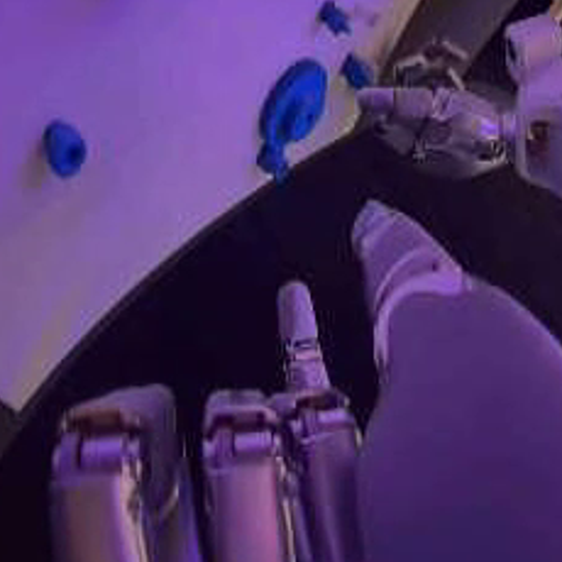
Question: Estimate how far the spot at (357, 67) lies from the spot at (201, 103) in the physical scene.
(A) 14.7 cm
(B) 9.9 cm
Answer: (A) 14.7 cm

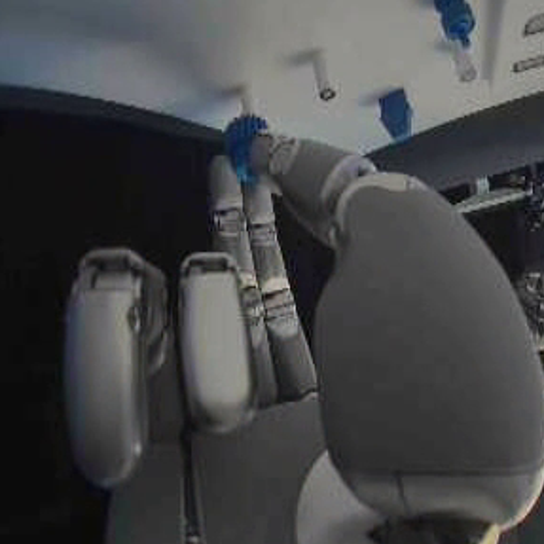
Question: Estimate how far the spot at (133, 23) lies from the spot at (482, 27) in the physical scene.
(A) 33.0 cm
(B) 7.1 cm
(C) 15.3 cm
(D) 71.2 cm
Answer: (C) 15.3 cm

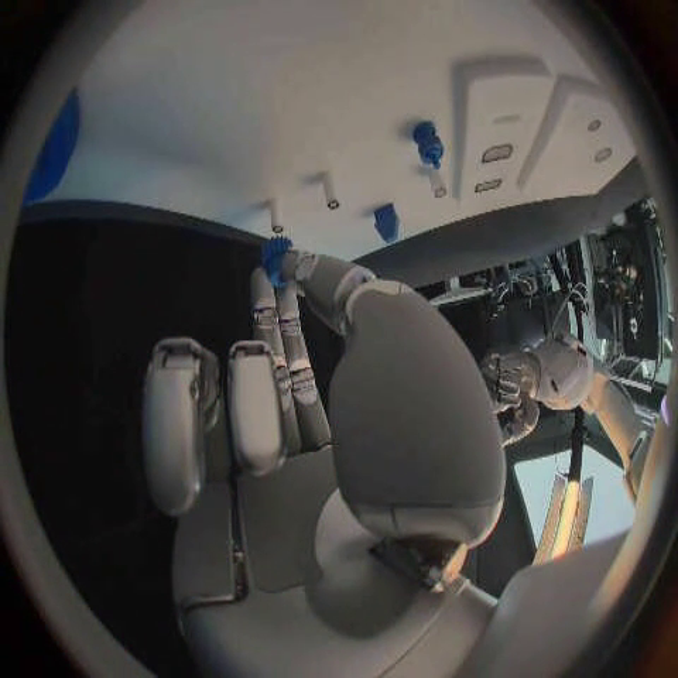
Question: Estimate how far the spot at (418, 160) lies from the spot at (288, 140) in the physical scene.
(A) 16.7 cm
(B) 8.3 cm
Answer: (B) 8.3 cm

